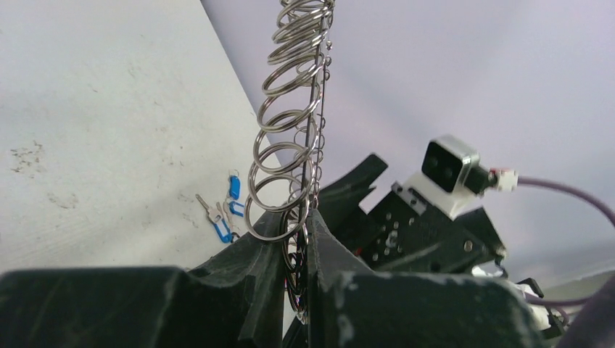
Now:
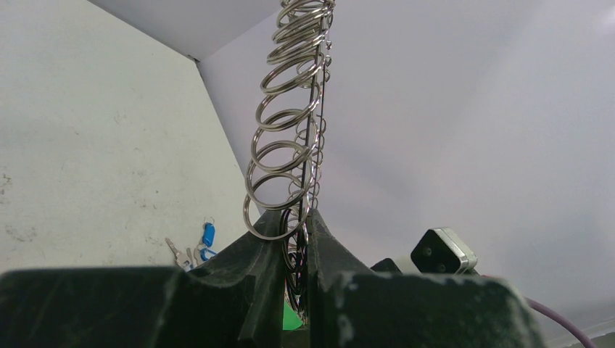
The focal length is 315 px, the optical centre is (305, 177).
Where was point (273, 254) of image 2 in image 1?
on the gripper
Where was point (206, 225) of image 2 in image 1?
[231, 178]
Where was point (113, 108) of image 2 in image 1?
[126, 59]
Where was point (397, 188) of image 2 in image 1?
[420, 132]
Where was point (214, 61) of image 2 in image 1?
out of view
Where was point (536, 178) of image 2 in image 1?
[568, 120]
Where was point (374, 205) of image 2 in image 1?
[395, 151]
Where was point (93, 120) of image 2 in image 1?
[109, 75]
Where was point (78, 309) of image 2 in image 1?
on the gripper
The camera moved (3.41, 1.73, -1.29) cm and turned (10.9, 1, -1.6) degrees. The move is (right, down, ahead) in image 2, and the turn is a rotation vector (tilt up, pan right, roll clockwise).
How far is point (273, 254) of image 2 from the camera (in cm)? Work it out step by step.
Match in image 1: it moves with the camera, so can't triangulate
Depth: about 9.3 cm
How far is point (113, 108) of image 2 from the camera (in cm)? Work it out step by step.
Match in image 1: (126, 59)
Lens distortion: small
Without the rotation = (126, 59) rotated by (-10.9, -1, 1.6) degrees = (131, 118)
Disparity in x = 131 - 113 = 18 px
Pixels from centre = 131 - 305 = -174 px
Depth = (focal length * move right - pixels from centre * move ahead) / disparity = (315 * 3.41 - (-174) * (-1.29)) / 18 = (1074.15 - 224.46) / 18 = 849.69 / 18 = 47.2 cm
